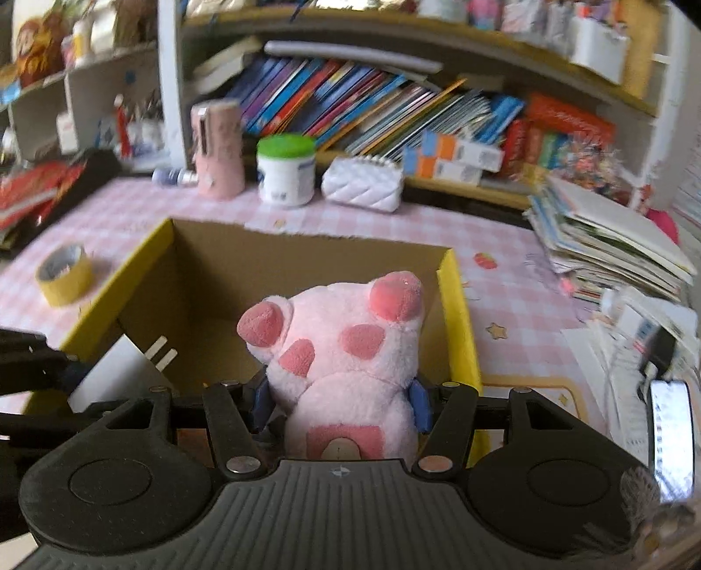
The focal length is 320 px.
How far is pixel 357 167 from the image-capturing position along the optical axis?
513 millimetres

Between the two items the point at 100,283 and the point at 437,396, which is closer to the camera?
the point at 437,396

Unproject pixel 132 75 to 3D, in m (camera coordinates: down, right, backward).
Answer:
(-0.673, -0.638, -0.702)

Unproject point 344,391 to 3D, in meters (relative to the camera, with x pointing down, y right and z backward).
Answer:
(0.034, 0.002, -0.107)

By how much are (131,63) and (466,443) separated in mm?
1170

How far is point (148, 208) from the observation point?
50.8cm

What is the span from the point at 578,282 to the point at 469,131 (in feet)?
1.127

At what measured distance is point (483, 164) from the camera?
524mm

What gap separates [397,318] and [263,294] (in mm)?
182

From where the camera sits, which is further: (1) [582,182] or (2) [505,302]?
(1) [582,182]

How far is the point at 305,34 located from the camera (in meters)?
0.484

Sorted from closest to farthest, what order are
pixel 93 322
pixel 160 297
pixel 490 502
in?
pixel 490 502, pixel 93 322, pixel 160 297

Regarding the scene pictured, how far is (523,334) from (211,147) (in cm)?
52.4

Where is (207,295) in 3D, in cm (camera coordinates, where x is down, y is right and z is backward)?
(0.4, -12.5, -29.7)

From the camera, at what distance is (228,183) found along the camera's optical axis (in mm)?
520

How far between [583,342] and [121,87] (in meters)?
1.274

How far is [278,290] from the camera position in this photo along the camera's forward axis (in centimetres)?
27.4

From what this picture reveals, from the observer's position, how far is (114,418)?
0.210 ft

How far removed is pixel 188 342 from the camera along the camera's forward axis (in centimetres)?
30.2

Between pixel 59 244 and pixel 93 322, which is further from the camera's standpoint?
pixel 59 244

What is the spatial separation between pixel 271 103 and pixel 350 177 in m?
0.254

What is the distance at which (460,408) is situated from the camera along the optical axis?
80mm

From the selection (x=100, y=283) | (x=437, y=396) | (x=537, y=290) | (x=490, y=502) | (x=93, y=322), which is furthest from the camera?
(x=537, y=290)
